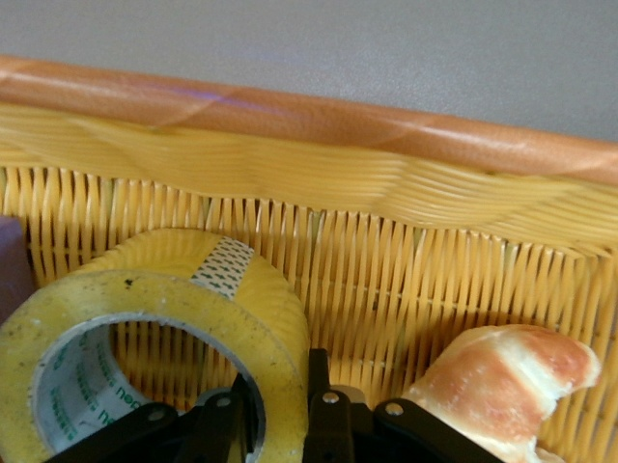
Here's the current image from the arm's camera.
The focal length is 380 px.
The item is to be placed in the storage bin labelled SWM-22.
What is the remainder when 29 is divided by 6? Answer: Five
I want to know how far the spot at pixel (277, 400) is from the camera. Answer: 11.3 centimetres
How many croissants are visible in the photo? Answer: There is one croissant visible.
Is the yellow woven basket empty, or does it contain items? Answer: It contains items
Can you tell me which is farther away, the croissant located at (511, 375) or the tape located at (155, 310)? Answer: the croissant
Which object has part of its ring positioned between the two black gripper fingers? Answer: A roll of tape
Camera distance of the spot at pixel (570, 366)? Answer: 14.6 centimetres
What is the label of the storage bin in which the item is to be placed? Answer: The storage bin is labelled SWM-22.
